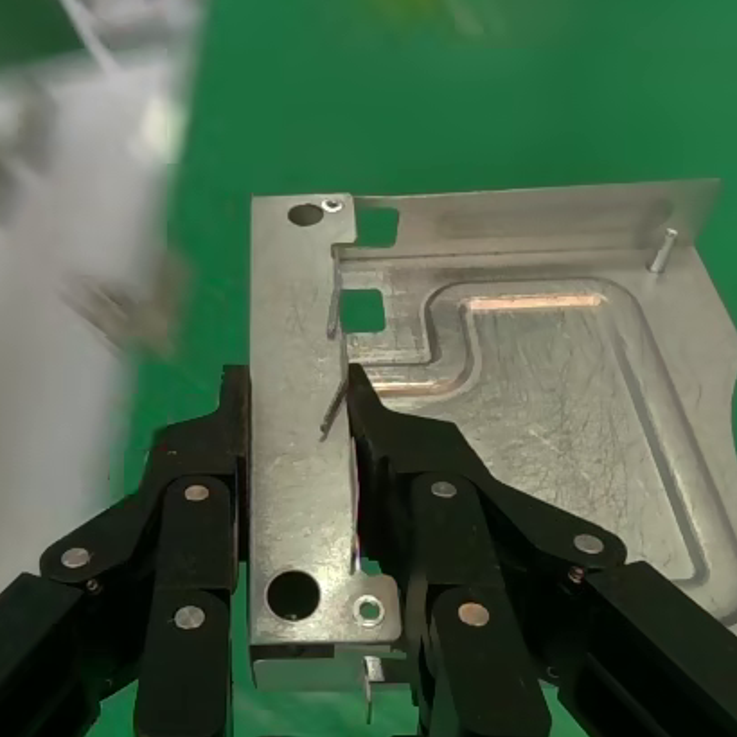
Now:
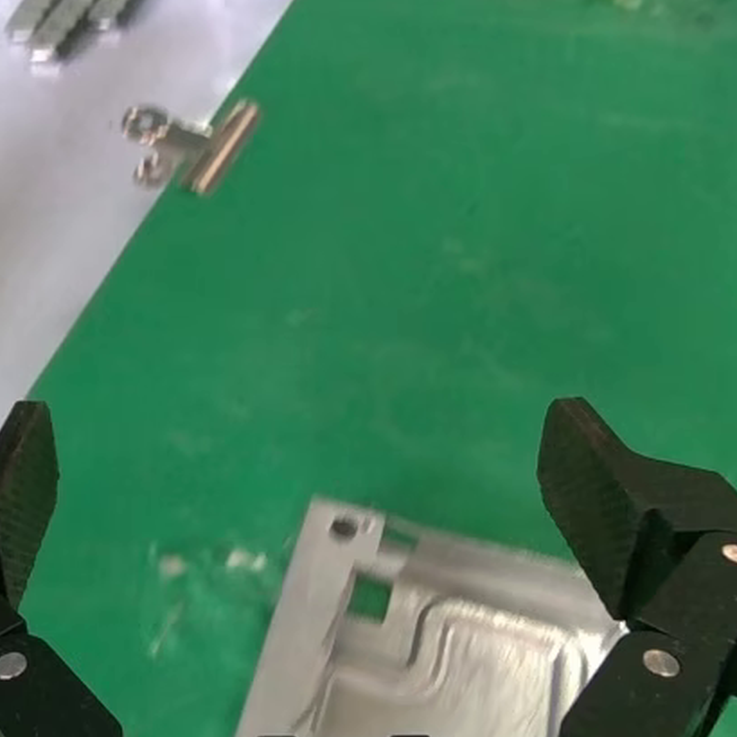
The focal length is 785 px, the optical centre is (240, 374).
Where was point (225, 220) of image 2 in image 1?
[199, 369]
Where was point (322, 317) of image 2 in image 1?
hidden
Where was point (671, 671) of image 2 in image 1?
on the gripper
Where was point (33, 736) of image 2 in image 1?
on the gripper
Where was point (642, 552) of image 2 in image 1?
on the gripper
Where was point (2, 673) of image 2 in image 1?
on the gripper
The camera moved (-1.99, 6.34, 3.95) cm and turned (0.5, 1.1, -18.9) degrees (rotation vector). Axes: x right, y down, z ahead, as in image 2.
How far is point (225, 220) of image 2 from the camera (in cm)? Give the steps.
Same point in image 1: (199, 369)
Lens distortion: small
With the camera's turn undone = (199, 369) rotated by (-0.5, -1.1, 18.9) degrees = (187, 360)
Shift in y = 360 - 220 = 140 px
Pixels from centre = 360 - 374 = -14 px
Depth = (focal length * move down - pixels from centre * move ahead) / shift = (785 * 6.34 - (-14) * 3.95) / 140 = (4976.9 - (-55.3)) / 140 = 5032.2 / 140 = 35.9 cm
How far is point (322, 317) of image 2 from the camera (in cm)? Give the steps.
Same point in image 1: hidden, so can't triangulate
Depth ≈ 31.6 cm
